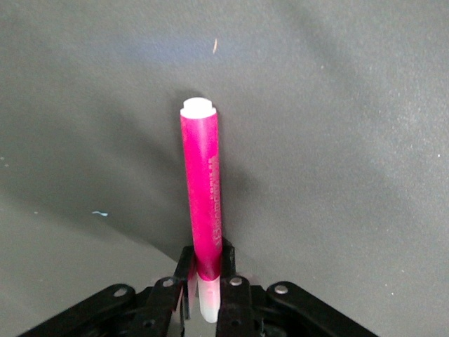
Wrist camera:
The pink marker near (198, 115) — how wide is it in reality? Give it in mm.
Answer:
14
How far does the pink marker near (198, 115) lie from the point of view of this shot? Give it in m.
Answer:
0.107
